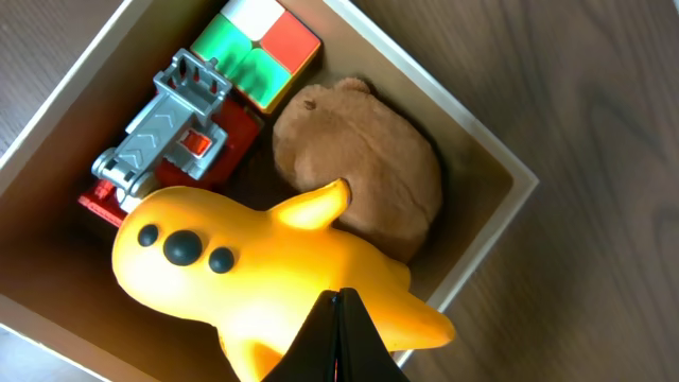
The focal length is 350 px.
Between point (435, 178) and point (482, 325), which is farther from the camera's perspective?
point (482, 325)

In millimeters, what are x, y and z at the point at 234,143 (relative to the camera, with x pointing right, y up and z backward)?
(-55, 25, -187)

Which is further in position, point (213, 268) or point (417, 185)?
point (417, 185)

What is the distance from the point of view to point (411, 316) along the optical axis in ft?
0.467

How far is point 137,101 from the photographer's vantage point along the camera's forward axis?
183 mm

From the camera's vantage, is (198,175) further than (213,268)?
Yes

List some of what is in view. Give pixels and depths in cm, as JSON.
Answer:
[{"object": "wall", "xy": [483, 229], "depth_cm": 16.9}, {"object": "yellow toy", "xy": [255, 277], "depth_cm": 13.7}, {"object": "grey-and-red truck", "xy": [170, 134], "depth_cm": 15.3}, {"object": "brown plush", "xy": [365, 174], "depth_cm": 17.9}]

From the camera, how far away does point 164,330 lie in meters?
0.183

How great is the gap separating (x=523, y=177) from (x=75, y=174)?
0.228m

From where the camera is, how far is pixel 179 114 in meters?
0.156

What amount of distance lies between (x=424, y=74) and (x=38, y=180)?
181 millimetres

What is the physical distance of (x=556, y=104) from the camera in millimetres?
277

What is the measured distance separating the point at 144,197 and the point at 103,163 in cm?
2.1

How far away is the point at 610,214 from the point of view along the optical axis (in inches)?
11.76

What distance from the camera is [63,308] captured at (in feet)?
0.475

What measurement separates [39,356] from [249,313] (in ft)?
0.664

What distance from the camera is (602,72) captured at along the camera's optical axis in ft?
0.921

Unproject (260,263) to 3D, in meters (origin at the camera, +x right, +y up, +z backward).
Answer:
(-0.031, -0.030, -0.139)
